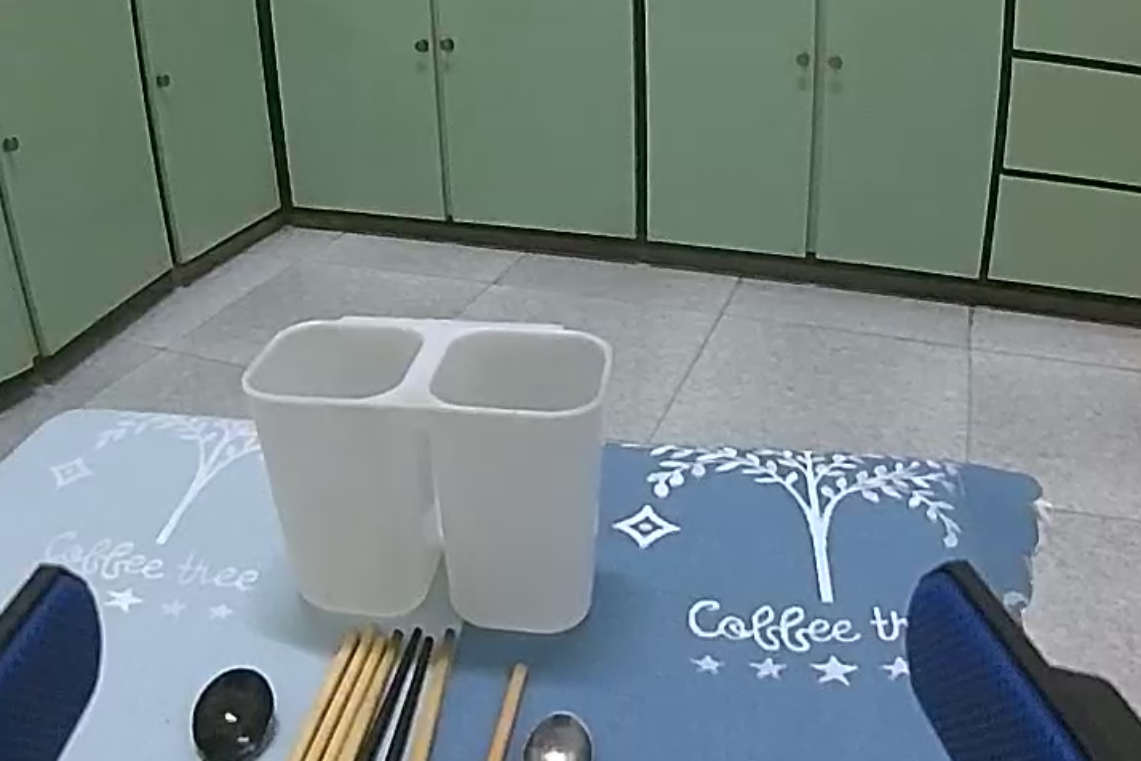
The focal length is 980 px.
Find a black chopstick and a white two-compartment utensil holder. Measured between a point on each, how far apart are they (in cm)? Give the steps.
Black chopstick: at (417, 646), depth ≈ 42.3 cm
White two-compartment utensil holder: at (417, 445), depth ≈ 39.6 cm
Offset in the image plane ≈ 9.7 cm
Depth offset = 42.3 - 39.6 = 2.7 cm
Total distance = √(offset in the image plane² + depth offset²) = √(9.7² + 2.7²) = 10.1 cm
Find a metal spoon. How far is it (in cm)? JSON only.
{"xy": [560, 749], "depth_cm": 35.8}
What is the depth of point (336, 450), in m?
0.40
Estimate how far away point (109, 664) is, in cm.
41.0
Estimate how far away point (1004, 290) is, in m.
1.79
